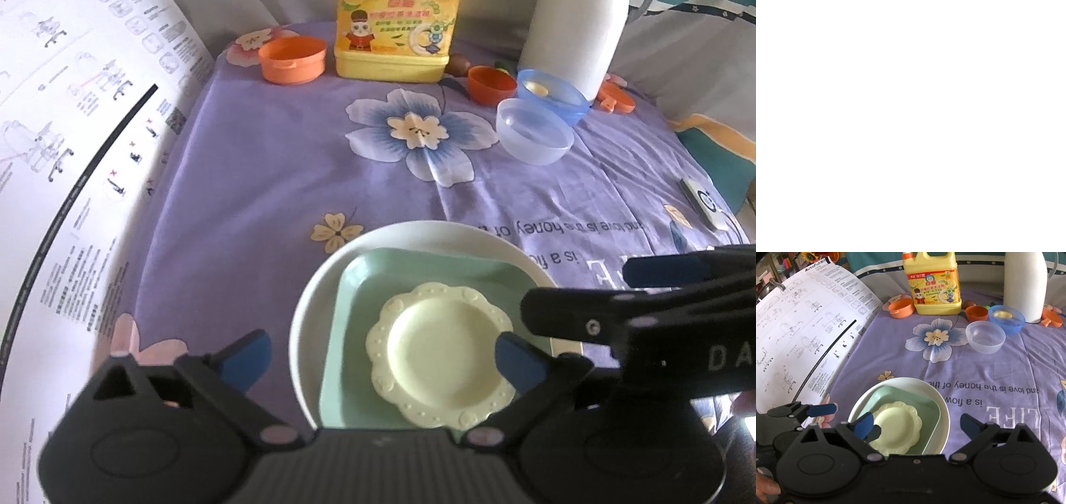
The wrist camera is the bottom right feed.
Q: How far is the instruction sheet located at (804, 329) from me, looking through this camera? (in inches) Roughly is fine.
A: 14 in
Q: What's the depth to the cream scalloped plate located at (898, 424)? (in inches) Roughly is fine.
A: 9 in
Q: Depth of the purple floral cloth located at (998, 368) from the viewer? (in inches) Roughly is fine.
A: 10 in
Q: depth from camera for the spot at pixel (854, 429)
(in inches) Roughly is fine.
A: 4 in
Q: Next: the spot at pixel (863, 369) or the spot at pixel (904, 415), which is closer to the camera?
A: The spot at pixel (904, 415)
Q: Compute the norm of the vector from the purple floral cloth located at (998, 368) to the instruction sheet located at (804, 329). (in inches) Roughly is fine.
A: 23 in
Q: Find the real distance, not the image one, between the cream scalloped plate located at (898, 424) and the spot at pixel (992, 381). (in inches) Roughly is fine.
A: 8 in
